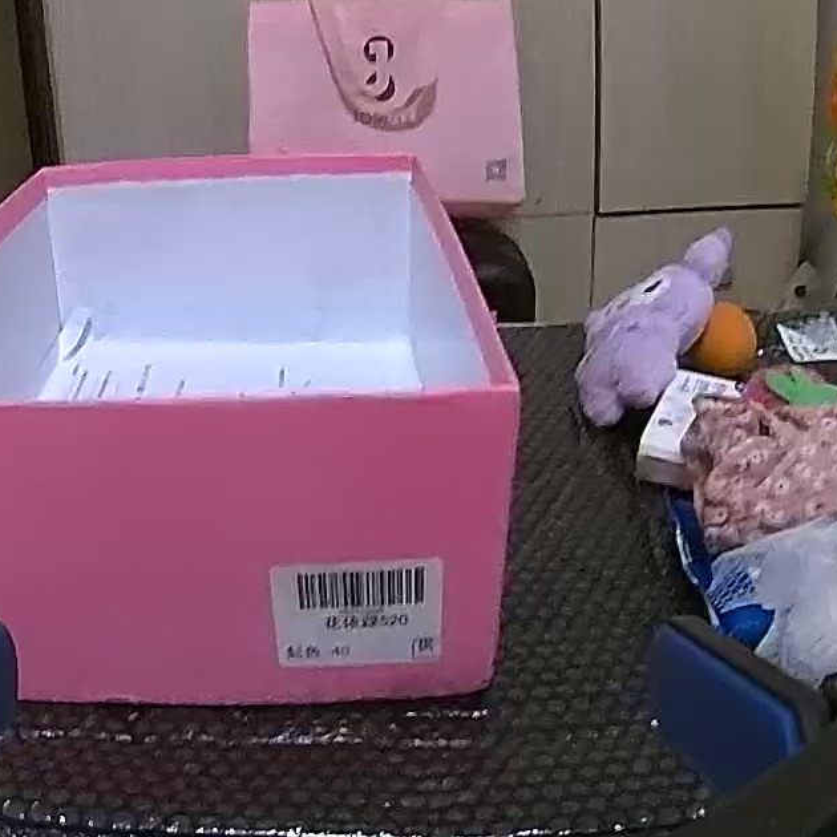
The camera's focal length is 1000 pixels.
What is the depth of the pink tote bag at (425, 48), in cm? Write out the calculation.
Actual span ≈ 31.5 cm
Opposite edges: (258, 1), (517, 75)
Apparent span = √((517 − 258)² + (75 − 1)²) = 269 px
Distance = focal length × actual span ÷ apparent span = 1000 × 31.5 ÷ 269 = 117.1 cm
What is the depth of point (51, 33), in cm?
114.4
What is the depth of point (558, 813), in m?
0.259
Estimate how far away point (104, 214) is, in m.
0.533
